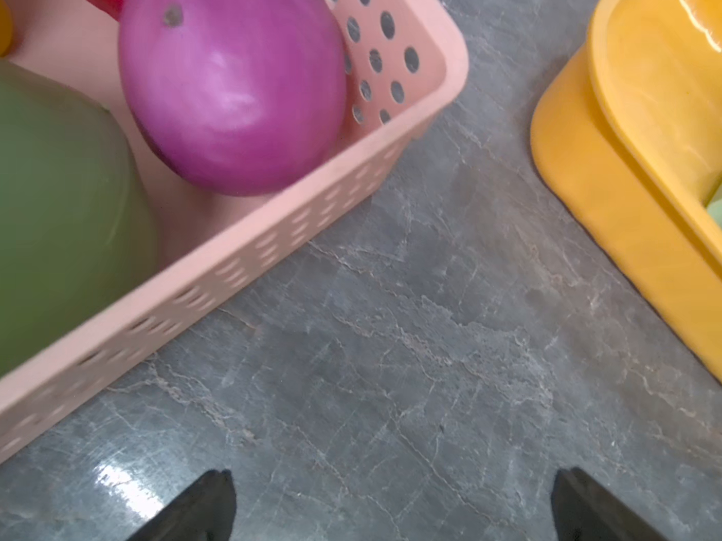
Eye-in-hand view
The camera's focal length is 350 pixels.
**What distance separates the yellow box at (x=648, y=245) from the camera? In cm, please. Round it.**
17 cm

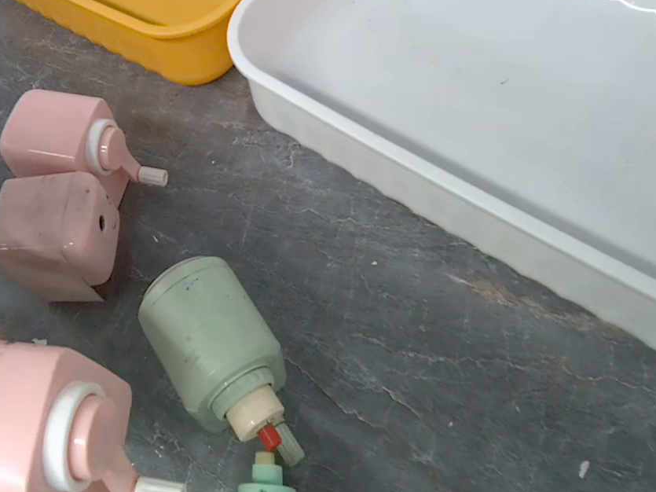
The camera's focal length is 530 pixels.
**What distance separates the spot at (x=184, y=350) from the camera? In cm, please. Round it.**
24 cm

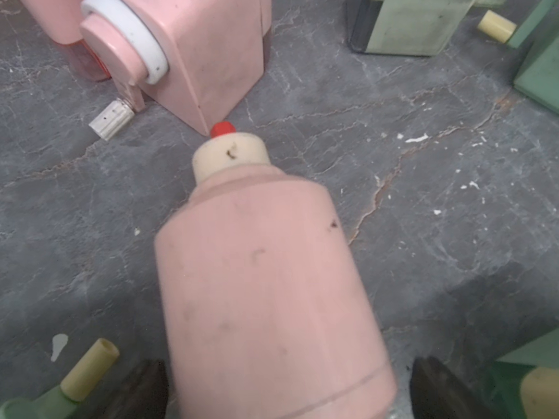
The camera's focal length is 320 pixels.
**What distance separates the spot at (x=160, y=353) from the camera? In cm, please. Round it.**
15 cm

